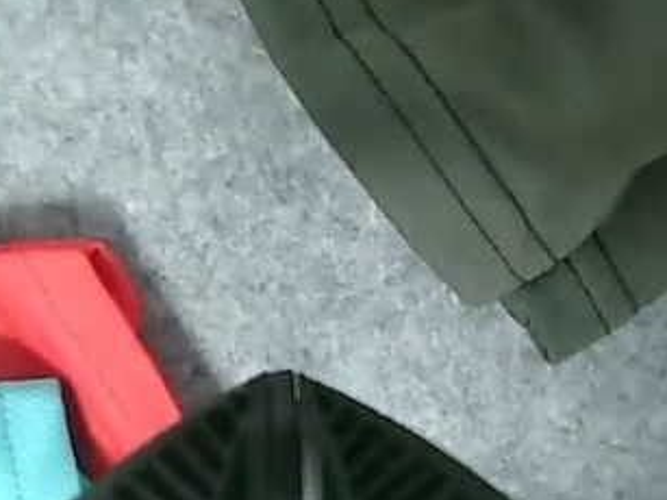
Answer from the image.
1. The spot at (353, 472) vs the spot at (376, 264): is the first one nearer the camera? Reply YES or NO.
YES.
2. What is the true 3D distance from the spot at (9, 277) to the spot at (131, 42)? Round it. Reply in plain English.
Measured point to point, the spot at (9, 277) and the spot at (131, 42) are 5 centimetres apart.
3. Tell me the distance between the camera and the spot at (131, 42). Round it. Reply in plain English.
The spot at (131, 42) sits 18 centimetres from the camera.
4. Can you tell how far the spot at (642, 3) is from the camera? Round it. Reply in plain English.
Seen from the camera, the spot at (642, 3) lies at a depth of 18 centimetres.
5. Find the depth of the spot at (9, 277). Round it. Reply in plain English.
The spot at (9, 277) is at a depth of 18 centimetres.
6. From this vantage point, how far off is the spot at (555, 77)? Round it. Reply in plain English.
The camera's distance to the spot at (555, 77) comes out to 18 centimetres.
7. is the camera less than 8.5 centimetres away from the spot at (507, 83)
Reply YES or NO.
NO.
